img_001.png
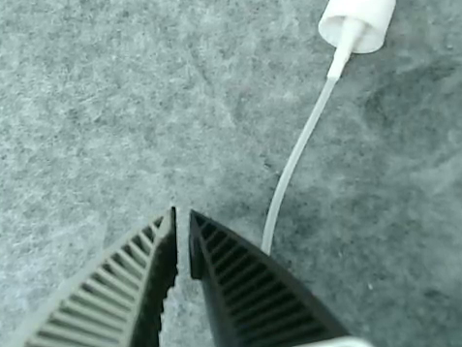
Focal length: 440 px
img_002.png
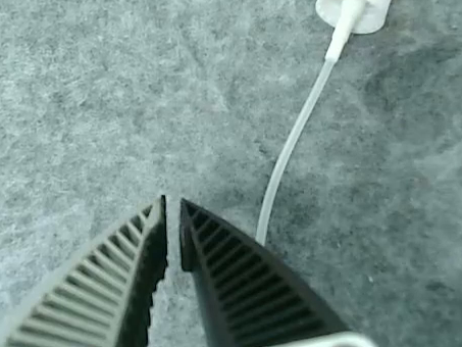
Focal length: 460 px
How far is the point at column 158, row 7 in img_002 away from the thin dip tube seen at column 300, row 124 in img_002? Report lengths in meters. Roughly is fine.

0.06 m.

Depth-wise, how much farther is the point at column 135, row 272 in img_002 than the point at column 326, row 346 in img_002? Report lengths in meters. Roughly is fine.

0.02 m.

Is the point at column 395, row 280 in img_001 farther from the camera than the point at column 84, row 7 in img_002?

No.

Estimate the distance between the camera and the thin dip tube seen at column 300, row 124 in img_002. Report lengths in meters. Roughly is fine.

0.15 m.

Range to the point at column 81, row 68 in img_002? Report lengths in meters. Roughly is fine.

0.15 m.

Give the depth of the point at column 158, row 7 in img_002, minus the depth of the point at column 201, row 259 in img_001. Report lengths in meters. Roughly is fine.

0.04 m.

